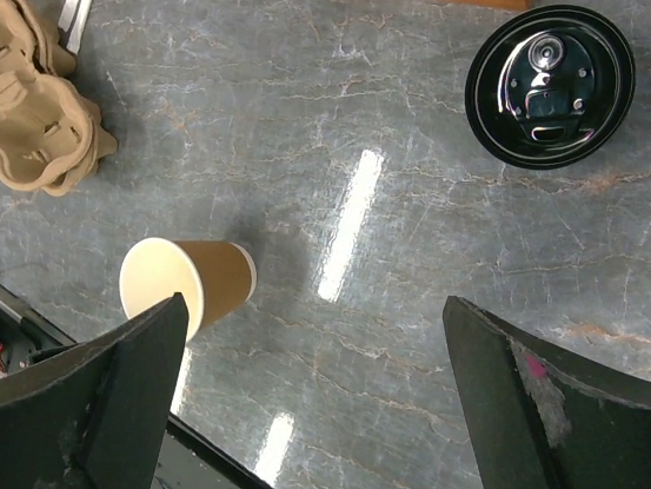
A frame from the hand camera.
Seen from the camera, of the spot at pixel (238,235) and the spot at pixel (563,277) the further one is the spot at pixel (238,235).
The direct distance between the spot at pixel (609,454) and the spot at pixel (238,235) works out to 388 millimetres.
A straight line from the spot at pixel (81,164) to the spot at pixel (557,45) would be 409 millimetres long.
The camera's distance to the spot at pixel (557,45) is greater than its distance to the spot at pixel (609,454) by 198 millimetres.
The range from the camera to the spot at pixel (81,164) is 438 millimetres.
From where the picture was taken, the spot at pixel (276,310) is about 424 millimetres away.
